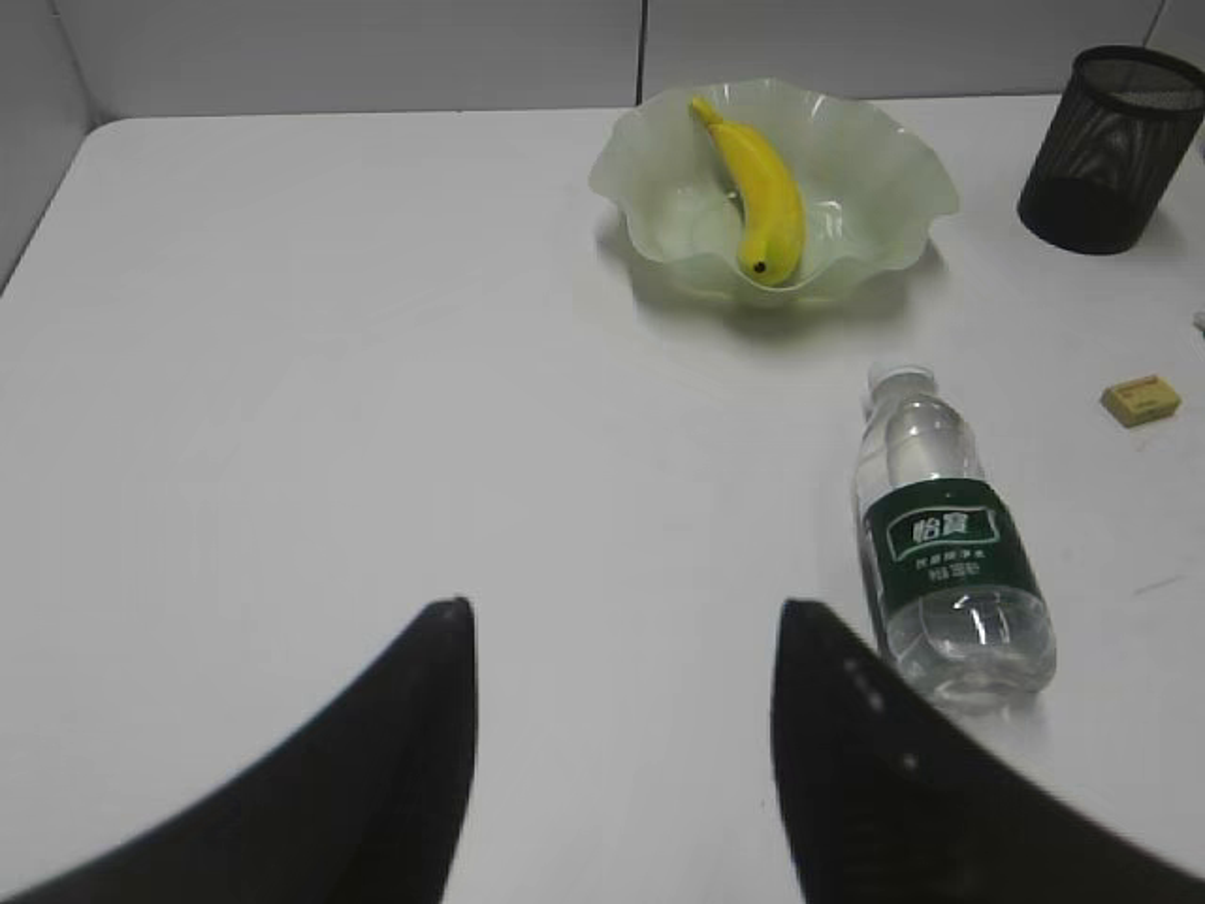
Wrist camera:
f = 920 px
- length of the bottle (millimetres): 161
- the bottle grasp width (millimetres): 61
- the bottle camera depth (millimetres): 353
